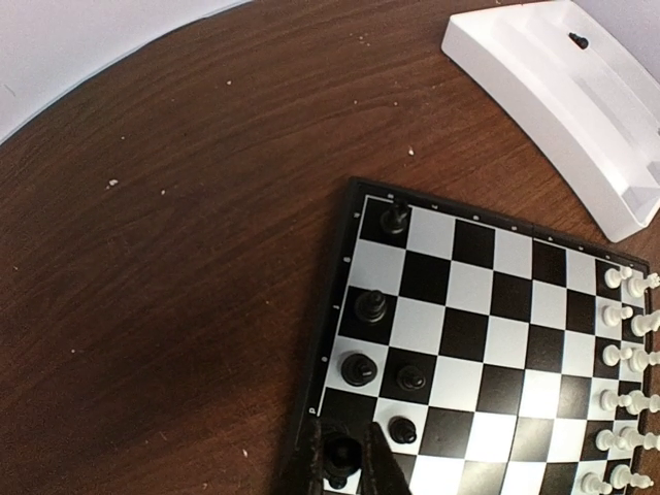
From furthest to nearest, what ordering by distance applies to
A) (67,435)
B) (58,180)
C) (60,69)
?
1. (60,69)
2. (58,180)
3. (67,435)

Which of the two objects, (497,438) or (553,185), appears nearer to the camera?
(497,438)

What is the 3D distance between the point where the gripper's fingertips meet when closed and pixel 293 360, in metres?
0.125

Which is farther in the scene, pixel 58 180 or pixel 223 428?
pixel 58 180

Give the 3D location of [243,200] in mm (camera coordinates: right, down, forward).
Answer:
(-70, -42, 248)

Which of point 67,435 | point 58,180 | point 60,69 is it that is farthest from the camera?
point 60,69

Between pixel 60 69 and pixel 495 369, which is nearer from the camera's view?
pixel 495 369

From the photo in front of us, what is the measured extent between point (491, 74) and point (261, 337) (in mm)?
303

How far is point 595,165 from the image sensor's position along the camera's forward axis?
0.747ft

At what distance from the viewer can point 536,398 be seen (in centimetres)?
19.4

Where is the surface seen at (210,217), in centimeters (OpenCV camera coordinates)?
(-9.4, -3.0, 24.3)

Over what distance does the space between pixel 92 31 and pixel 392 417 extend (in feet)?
1.562

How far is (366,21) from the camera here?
1.060ft

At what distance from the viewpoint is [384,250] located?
0.222 metres

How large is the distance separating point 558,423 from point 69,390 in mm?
355

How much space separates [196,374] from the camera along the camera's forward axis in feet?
0.681

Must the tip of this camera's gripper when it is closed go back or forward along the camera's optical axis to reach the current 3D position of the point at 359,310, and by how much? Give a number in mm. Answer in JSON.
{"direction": "forward", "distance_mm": 110}

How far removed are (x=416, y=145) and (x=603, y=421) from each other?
26.4cm

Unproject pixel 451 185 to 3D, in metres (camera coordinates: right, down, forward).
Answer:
(0.088, -0.057, 0.259)

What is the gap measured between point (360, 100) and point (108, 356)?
0.289 m

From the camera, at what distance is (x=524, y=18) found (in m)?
0.322

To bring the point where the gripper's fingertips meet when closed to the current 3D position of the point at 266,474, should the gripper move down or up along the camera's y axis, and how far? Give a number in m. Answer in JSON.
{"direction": "down", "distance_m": 0.085}

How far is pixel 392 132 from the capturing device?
10.72 inches

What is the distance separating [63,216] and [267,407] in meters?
0.240

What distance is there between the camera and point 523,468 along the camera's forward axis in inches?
7.02

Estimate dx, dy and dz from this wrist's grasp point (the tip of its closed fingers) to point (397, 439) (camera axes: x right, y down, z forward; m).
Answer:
(0.033, 0.053, 0.090)

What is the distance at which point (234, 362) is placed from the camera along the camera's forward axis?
8.34 inches
